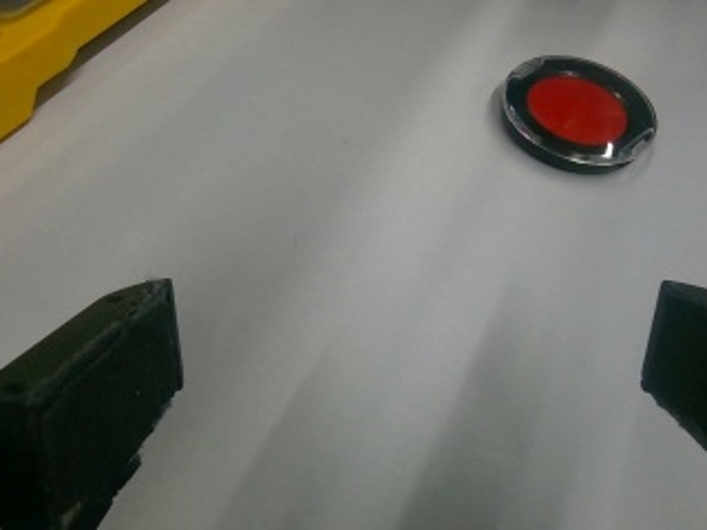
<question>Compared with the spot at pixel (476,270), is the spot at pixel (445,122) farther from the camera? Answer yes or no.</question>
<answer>Yes</answer>
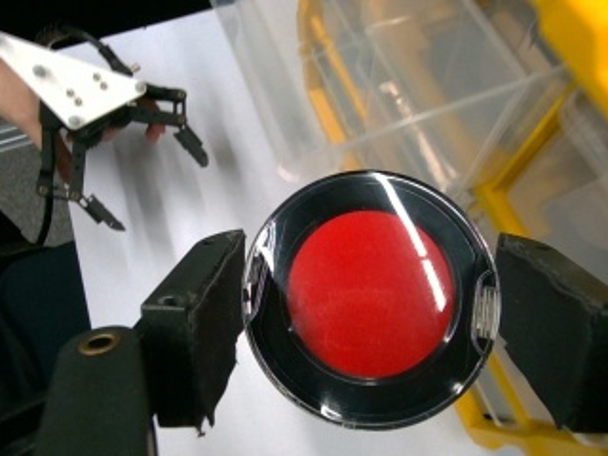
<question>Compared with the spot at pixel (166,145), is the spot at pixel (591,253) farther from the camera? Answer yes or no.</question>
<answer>No</answer>
